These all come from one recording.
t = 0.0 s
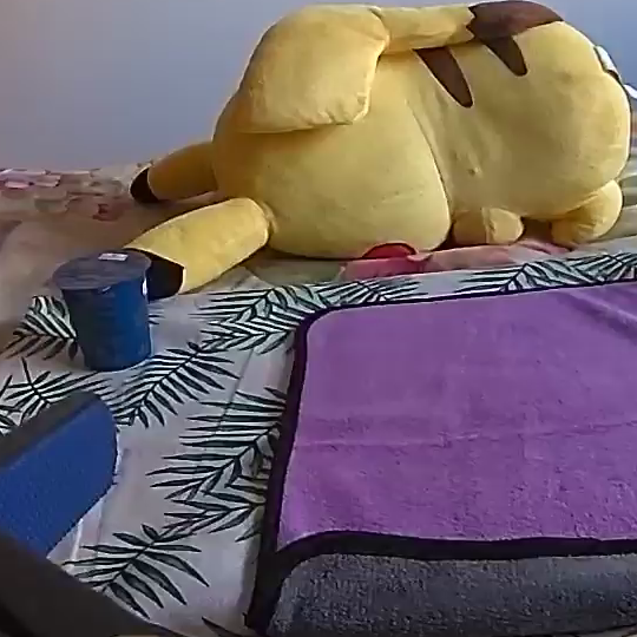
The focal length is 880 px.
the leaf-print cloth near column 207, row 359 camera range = 0.575 m.
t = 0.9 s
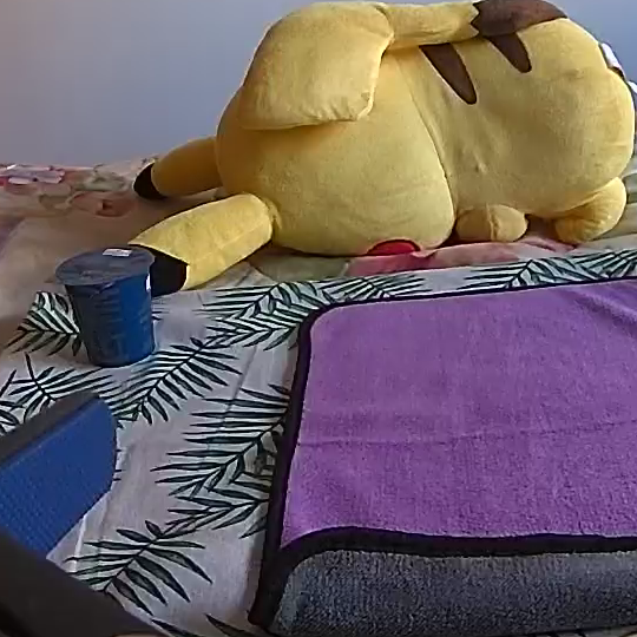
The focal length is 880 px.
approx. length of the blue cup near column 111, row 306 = 0.079 m.
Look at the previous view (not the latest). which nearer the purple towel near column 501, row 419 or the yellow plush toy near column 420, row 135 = The purple towel.
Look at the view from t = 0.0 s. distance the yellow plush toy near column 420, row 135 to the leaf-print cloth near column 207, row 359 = 0.293 m.
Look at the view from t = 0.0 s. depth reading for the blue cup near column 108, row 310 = 0.550 m.
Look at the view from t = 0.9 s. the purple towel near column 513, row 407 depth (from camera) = 0.484 m.
